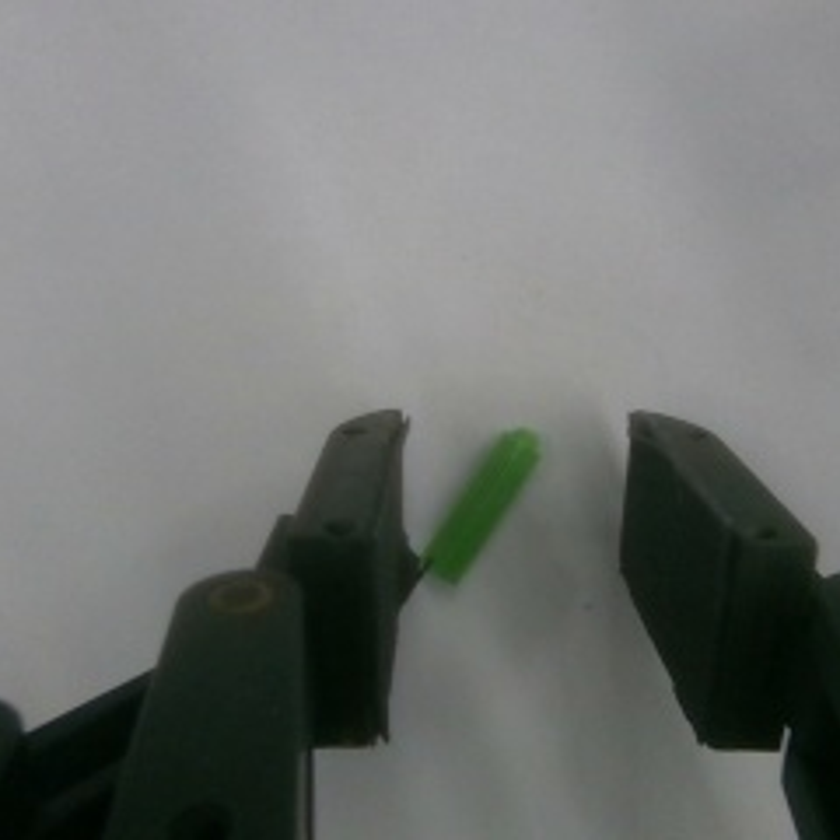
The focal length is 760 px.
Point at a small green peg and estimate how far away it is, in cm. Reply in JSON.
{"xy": [481, 509], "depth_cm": 11.2}
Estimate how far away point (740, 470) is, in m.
0.08
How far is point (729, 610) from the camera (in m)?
0.07
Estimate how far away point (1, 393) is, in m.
0.12
